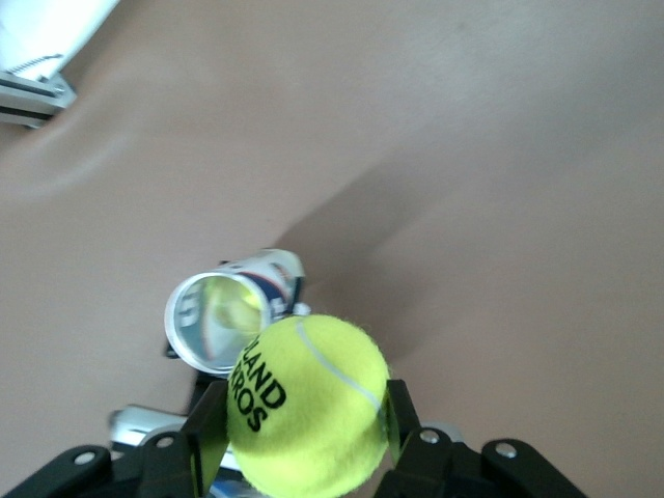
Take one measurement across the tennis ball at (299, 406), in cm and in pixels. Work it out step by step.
Physical size ≈ 5.6 cm
Edge pixels: (227, 406), (384, 406)
Apparent size = 384 - 227 = 157 px
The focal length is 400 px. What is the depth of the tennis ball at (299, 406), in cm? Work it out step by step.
Depth = focal length · physical size / apparent size = 400 · 5.6 / 157 = 14.3 cm
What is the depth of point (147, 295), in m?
0.528
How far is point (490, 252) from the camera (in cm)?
48.1
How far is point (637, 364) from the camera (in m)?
0.491
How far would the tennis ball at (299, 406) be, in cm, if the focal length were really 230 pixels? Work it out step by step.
Depth = focal length · physical size / apparent size = 230 · 5.6 / 157 = 8.2 cm
